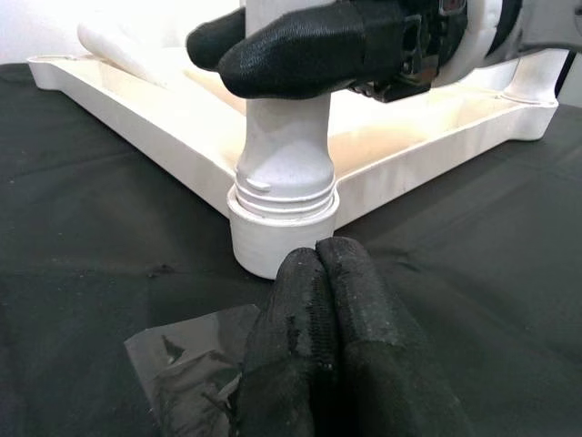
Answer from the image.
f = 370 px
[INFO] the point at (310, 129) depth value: 0.157 meters
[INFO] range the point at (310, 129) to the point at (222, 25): 0.067 meters
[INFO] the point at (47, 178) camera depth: 0.278 meters
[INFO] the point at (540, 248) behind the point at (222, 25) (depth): 0.065 meters
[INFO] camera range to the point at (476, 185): 0.309 meters
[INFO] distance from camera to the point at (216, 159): 0.220 meters
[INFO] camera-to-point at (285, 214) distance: 0.172 meters
